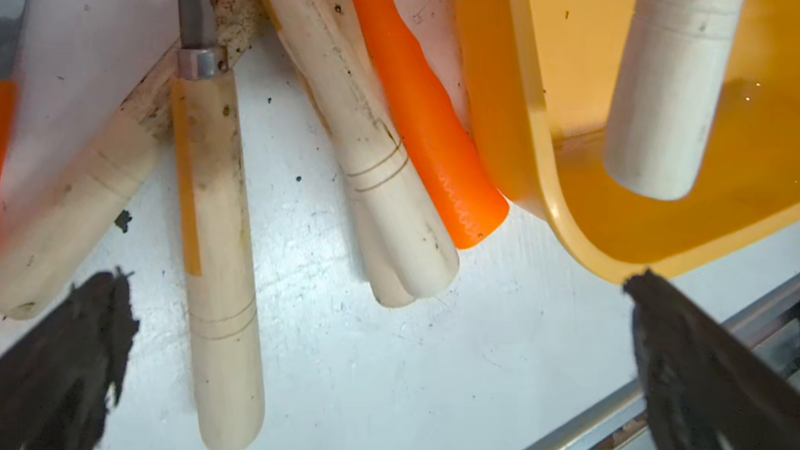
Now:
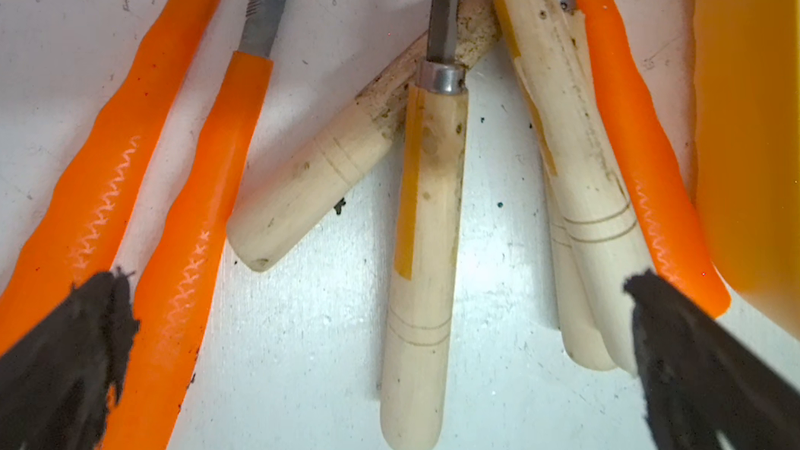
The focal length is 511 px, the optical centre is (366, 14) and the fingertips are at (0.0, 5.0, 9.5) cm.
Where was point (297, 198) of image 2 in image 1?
[60, 226]
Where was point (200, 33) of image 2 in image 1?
out of view
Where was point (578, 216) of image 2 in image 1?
[356, 168]
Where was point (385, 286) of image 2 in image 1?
[186, 292]
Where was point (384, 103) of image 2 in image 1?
[150, 103]
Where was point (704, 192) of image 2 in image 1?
[476, 124]
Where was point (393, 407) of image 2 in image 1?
[207, 410]
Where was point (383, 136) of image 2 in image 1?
[153, 137]
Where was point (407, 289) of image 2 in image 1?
[200, 286]
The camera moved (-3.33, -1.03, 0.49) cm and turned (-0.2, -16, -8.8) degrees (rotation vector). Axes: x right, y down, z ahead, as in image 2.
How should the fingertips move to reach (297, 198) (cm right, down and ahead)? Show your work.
In image 1: (60, 226)
Lens distortion: small
Corrected for the turn = (60, 226) rotated by (0.2, 16, 8.8) degrees = (206, 166)
Shift in x = 206 - 297 = -91 px
Pixels from centre = 206 - 366 = -160 px
Depth = (focal length * move right - pixels from centre * move ahead) / shift = (511 * (-3.33) - (-160) * 0.49) / (-91) = (-1701.63 - (-78.4)) / (-91) = -1623.23 / (-91) = 17.8 cm
Right of the camera: about -2.4 cm
Down from the camera: about 6.0 cm
From the fingertips = (right, down, depth) - fingertips = (-2.4, 6.0, 17.8) - (0.0, 5.0, 9.5) = (-2.4, 1.0, 8.3) cm
Between the fingers? no
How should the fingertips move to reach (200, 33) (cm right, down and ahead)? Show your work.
In image 1: out of view, so can't triangulate
Estimated depth: about 19.3 cm
Right of the camera = (x - centre x) * depth / focal length = (200 - 366) * 19.3 / 511 = -6.3 cm
Down from the camera = (y - centre y) * depth / focal length = (33 - 14) * 19.3 / 511 = 0.7 cm
From the fingertips = (right, down, depth) - fingertips = (-6.3, 0.7, 19.3) - (0.0, 5.0, 9.5) = (-6.3, -4.3, 9.8) cm
Between the fingers? no
